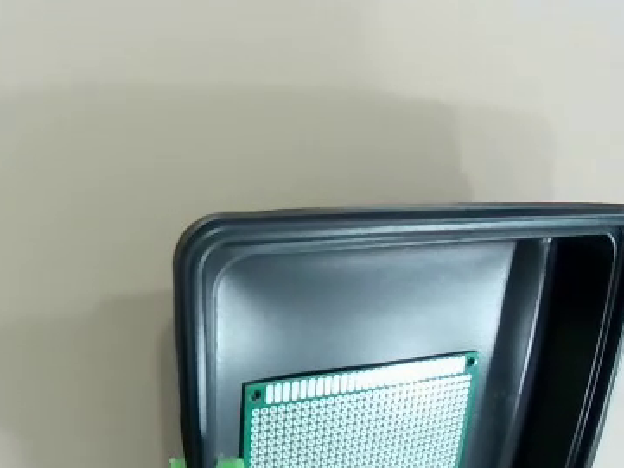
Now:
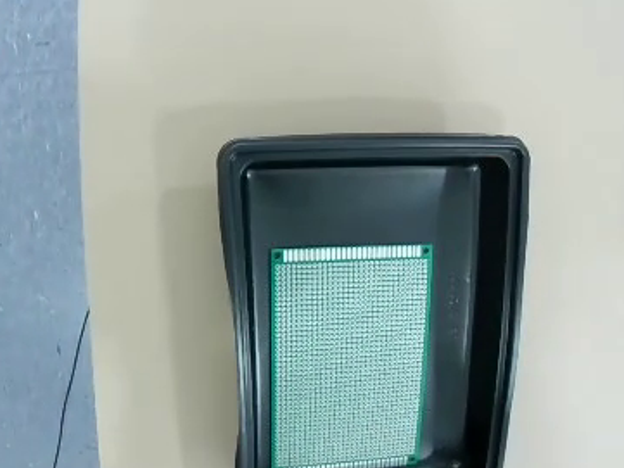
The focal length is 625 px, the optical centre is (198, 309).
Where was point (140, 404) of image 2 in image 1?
out of view
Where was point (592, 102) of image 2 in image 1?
out of view
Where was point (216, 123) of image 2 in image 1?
[164, 172]
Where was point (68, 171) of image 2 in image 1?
out of view
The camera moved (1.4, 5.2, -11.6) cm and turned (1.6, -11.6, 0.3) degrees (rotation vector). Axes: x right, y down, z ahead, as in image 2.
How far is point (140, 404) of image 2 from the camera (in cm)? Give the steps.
Same point in image 1: out of view, so can't triangulate
Estimated depth ≈ 28.9 cm
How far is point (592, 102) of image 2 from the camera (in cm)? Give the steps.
Same point in image 1: out of view, so can't triangulate
Estimated depth ≈ 28.0 cm
